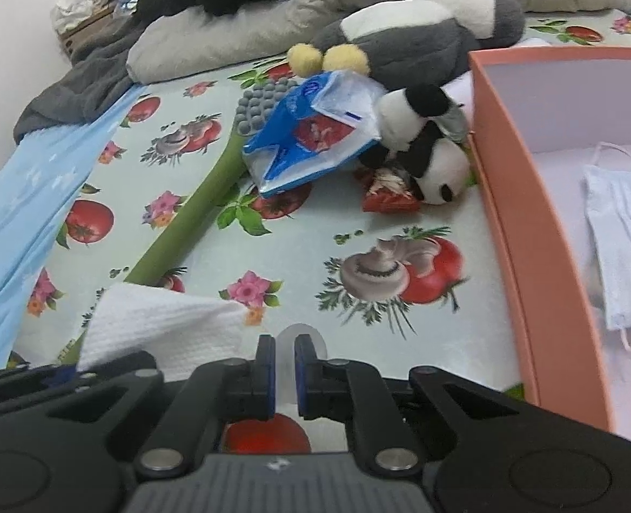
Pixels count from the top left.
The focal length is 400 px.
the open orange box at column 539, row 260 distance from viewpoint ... 208 mm
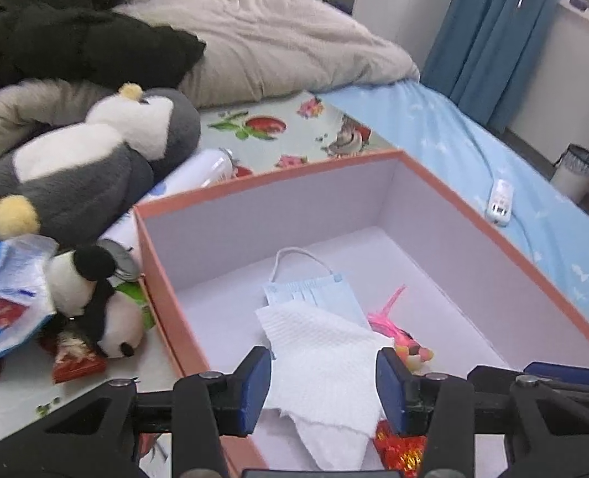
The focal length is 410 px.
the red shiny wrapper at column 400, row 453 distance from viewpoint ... 305 mm
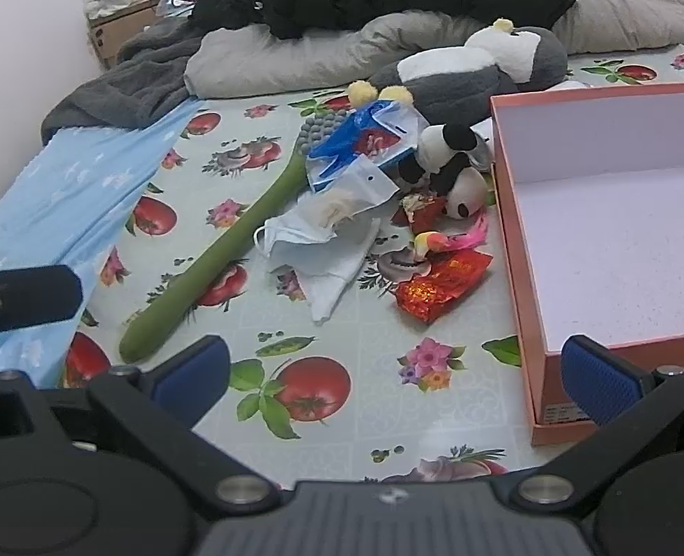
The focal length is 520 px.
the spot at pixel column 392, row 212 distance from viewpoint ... 612 mm
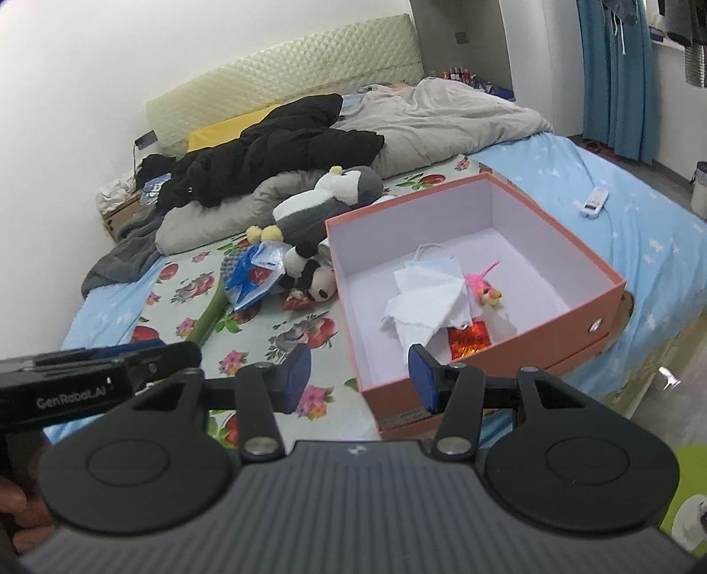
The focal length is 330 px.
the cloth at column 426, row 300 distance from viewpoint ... 449 mm
